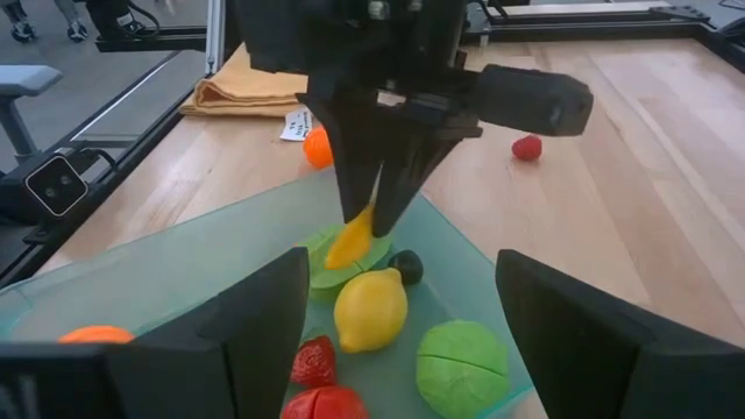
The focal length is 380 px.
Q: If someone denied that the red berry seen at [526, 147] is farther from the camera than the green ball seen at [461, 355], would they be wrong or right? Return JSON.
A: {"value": "wrong"}
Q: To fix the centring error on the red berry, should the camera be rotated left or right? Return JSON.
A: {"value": "right"}
